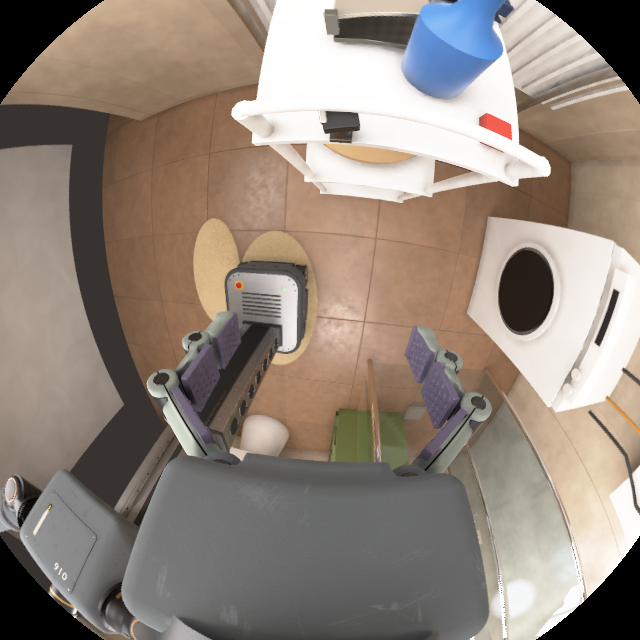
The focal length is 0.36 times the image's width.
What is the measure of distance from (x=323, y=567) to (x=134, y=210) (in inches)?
79.02

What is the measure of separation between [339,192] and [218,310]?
1059mm

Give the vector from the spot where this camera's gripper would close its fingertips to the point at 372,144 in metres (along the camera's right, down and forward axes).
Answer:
(0.069, -0.248, 0.110)

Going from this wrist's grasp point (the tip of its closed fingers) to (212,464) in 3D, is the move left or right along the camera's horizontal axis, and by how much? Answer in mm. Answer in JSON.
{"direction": "left", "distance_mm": 28}

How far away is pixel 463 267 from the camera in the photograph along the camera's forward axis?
3.817ft

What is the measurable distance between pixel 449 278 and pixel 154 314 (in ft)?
7.053

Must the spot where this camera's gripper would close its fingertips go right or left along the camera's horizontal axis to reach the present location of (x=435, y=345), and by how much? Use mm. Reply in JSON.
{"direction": "right", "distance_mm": 59}

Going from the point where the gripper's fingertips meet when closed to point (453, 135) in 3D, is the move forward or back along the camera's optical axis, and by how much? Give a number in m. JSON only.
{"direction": "forward", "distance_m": 0.080}

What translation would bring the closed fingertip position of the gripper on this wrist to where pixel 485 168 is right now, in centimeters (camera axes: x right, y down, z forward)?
(24.4, -23.4, 9.2)

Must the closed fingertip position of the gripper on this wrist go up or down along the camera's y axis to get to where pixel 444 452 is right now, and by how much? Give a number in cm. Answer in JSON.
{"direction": "down", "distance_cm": 3.7}

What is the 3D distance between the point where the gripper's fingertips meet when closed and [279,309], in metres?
1.022

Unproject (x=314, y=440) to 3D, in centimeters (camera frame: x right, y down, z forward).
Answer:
(-5.1, 111.4, 195.5)

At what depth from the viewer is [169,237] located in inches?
50.39

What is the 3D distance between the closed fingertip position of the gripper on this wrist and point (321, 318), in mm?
1272

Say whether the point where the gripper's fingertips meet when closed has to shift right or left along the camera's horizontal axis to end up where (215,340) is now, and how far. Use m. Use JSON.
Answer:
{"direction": "left", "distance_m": 0.056}

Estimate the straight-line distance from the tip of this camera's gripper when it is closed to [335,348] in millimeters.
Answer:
1367

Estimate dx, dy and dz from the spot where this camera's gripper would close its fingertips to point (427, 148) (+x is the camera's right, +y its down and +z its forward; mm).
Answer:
(147, -248, 98)

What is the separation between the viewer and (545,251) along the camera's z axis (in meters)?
0.575

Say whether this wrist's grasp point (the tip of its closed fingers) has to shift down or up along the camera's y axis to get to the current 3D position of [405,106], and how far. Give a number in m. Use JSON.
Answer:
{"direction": "up", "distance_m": 0.227}

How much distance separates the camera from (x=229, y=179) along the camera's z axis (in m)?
1.098
